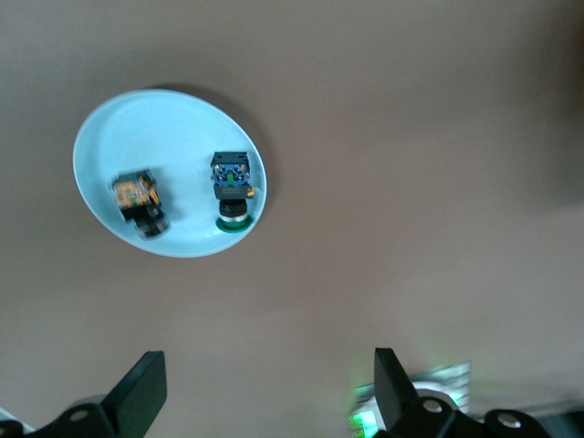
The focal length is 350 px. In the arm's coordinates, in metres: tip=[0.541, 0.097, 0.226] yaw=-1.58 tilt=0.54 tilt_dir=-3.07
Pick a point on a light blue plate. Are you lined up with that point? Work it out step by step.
Light blue plate: pixel (169, 132)
Where the gripper would land: (271, 148)
Gap right in the picture ≈ -0.097 m
Gap up in the picture ≈ 0.022 m
Picture right, in the arm's axes = (cos(yaw), sin(yaw)) = (cos(-1.58), sin(-1.58)) = (-0.009, -1.000)
Picture up, in the arm's axes = (-sin(yaw), cos(yaw)) = (1.000, -0.009)
Move = gap right × picture right + gap up × picture up = -0.097 × (-0.009, -1.000) + 0.022 × (1.000, -0.009) = (0.023, 0.097) m
New position = tip + move = (0.541, 0.097) + (0.023, 0.097) = (0.564, 0.194) m
Length of the move = √(0.023² + 0.097²) = 0.100 m
Lined up (within 0.02 m)? 0.100 ≥ 0.02, so no
